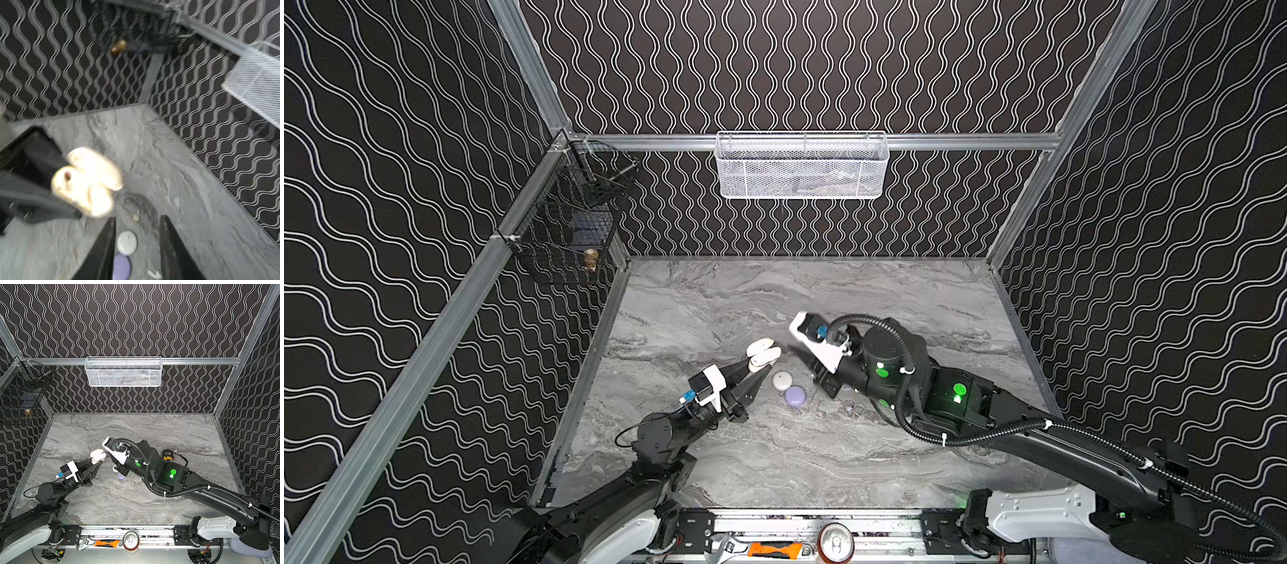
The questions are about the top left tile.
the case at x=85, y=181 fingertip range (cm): 6.0
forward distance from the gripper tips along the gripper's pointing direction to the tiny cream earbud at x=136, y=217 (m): 0.236
